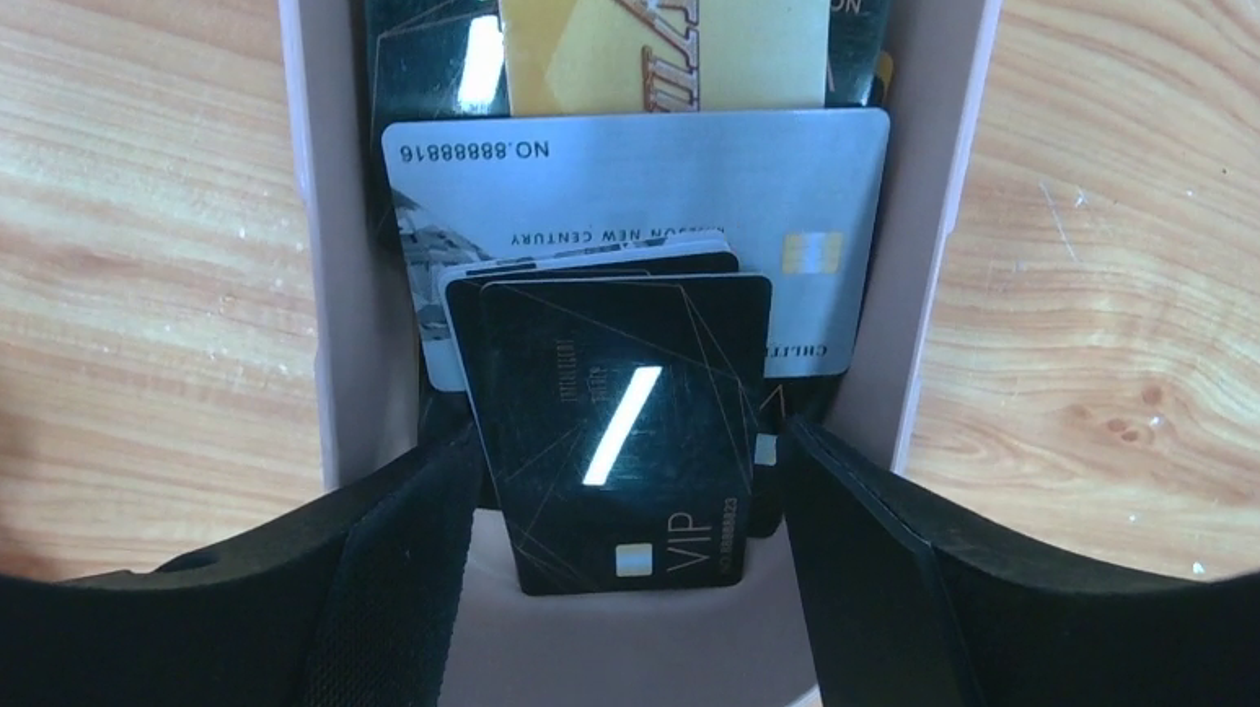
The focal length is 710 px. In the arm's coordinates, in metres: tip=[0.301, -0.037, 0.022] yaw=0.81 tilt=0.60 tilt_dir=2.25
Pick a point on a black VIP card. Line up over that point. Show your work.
Black VIP card: pixel (581, 365)
Spot straight below the gripper: (628, 426)
Error right in the picture ≈ -0.010 m
Error up in the picture ≈ 0.018 m
Picture right, in the arm's axes = (cos(yaw), sin(yaw)) = (cos(0.81), sin(0.81)) = (0.689, 0.724)
Picture up, in the arm's axes = (-sin(yaw), cos(yaw)) = (-0.724, 0.689)
Move = error right × picture right + error up × picture up = -0.010 × (0.689, 0.724) + 0.018 × (-0.724, 0.689) = (-0.020, 0.005) m
Goal = tip + move = (0.301, -0.037) + (-0.020, 0.005) = (0.281, -0.032) m
Length of the move = √((-0.020)² + 0.005²) = 0.021 m
Lined up before moving (within 0.02 m)? 0.021 ≥ 0.02, so no
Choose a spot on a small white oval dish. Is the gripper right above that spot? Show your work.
Small white oval dish: pixel (321, 267)
Spot straight below the gripper: (628, 426)
Error right in the picture ≈ -0.050 m
Error up in the picture ≈ 0.039 m
Picture right, in the arm's axes = (cos(yaw), sin(yaw)) = (cos(0.81), sin(0.81)) = (0.689, 0.724)
Picture up, in the arm's axes = (-sin(yaw), cos(yaw)) = (-0.724, 0.689)
Move = error right × picture right + error up × picture up = -0.050 × (0.689, 0.724) + 0.039 × (-0.724, 0.689) = (-0.063, -0.009) m
Goal = tip + move = (0.301, -0.037) + (-0.063, -0.009) = (0.238, -0.046) m
Length of the move = √((-0.063)² + (-0.009)²) = 0.064 m
Lined up (within 0.02 m)? 0.064 ≥ 0.02, so no
